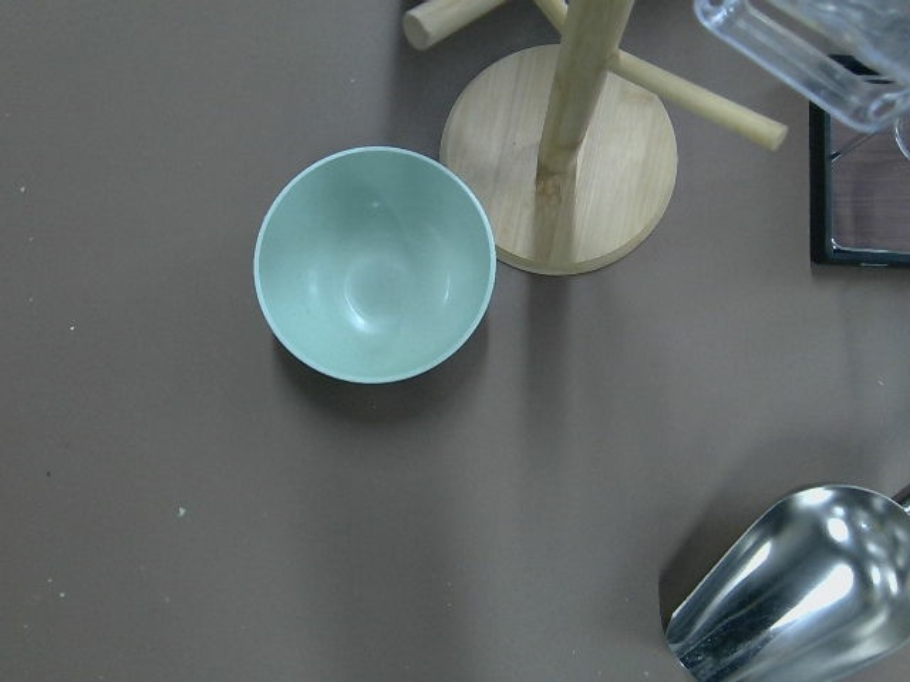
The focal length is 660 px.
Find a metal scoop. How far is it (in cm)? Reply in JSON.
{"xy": [798, 590], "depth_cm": 37.4}
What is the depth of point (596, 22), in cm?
25.6
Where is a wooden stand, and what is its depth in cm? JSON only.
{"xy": [570, 171], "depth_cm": 41.4}
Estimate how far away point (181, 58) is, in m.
0.446
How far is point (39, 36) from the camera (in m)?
0.451
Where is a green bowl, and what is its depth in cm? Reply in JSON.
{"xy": [374, 263], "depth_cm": 41.2}
